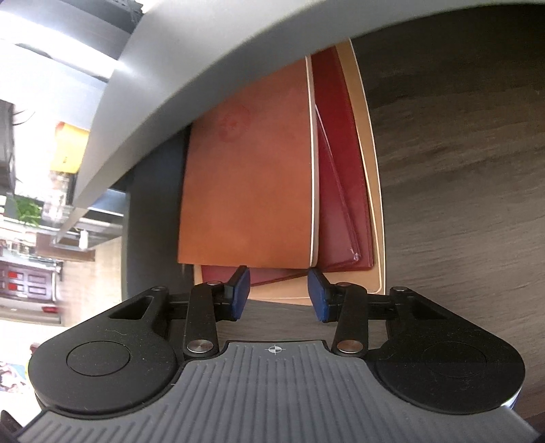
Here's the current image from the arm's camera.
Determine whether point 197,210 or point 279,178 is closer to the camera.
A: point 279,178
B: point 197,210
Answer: A
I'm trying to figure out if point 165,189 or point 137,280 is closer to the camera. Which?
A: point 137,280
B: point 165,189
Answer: A
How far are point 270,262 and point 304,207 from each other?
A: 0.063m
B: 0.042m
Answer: B
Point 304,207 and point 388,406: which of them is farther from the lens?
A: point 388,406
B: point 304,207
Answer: B
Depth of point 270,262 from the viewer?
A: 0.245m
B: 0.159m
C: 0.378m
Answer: B
